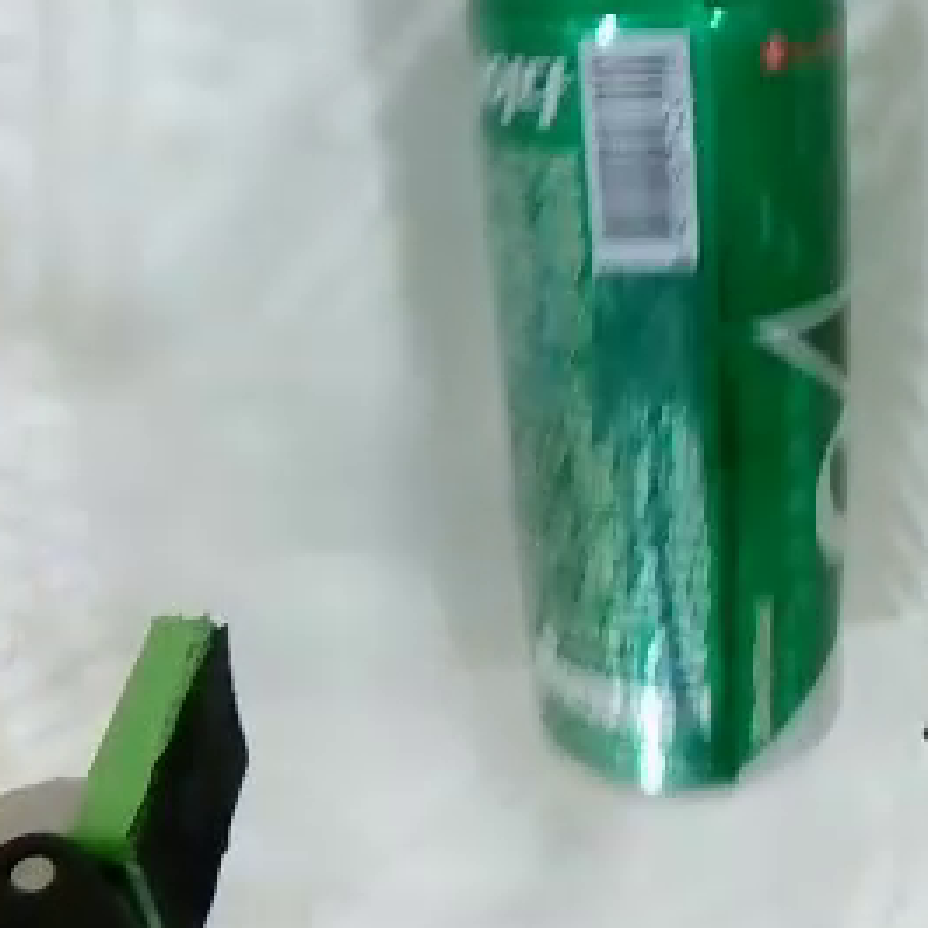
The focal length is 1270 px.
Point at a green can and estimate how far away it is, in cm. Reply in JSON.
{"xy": [667, 82], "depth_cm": 15.0}
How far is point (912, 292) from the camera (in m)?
0.215
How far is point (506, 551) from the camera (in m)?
0.228
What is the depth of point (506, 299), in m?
0.179
